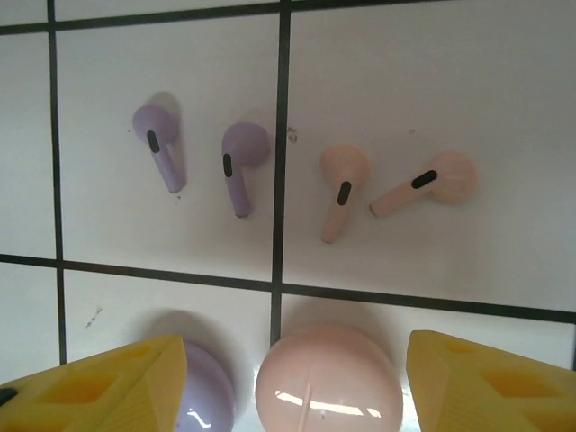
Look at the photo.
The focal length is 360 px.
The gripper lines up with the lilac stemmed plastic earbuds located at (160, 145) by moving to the left.
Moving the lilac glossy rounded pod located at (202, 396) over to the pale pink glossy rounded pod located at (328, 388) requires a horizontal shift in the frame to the right.
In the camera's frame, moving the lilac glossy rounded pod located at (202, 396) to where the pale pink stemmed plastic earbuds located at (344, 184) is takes 4.8 cm to the right, 7.5 cm up and 1.9 cm back.
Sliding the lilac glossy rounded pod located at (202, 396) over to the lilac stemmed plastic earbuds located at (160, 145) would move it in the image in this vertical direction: up.
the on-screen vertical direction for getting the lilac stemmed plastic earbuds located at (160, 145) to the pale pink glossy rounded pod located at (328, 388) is down
